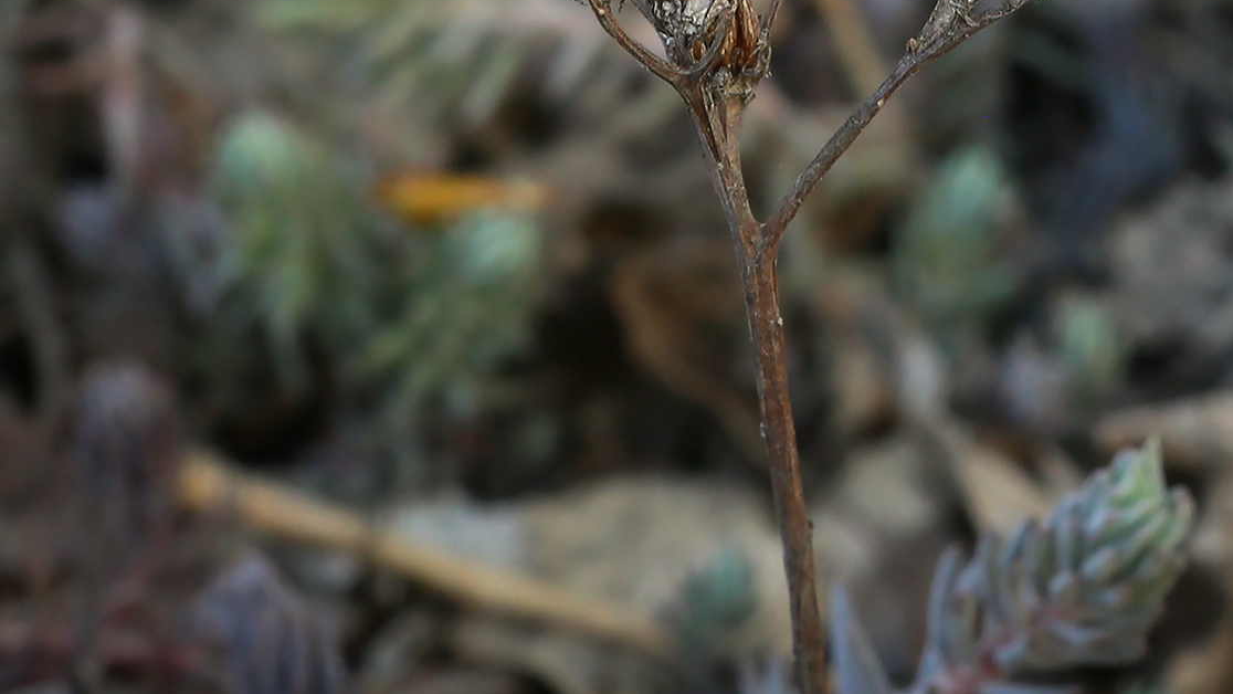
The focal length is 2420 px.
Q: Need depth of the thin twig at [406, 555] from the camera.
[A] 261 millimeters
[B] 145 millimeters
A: B
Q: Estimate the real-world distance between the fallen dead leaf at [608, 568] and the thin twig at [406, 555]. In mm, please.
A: 12 millimeters
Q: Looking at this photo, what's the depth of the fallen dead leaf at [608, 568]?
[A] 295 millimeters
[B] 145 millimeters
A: B
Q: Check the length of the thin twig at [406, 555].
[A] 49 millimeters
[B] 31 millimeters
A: B
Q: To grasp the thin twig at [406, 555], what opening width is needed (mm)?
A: 2 millimeters
